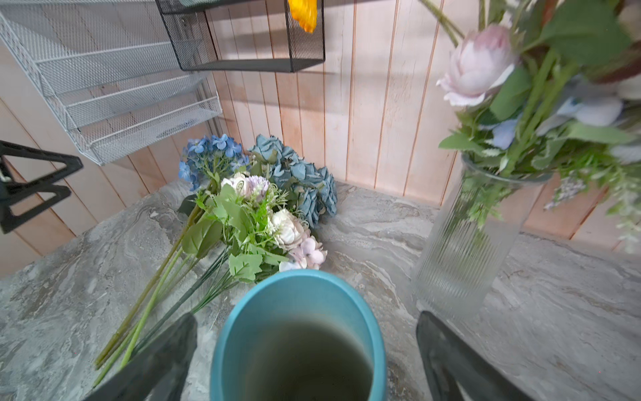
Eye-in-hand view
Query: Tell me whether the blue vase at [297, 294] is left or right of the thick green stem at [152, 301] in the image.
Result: Right
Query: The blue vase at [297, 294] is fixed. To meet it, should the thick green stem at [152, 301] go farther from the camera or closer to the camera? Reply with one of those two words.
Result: Closer
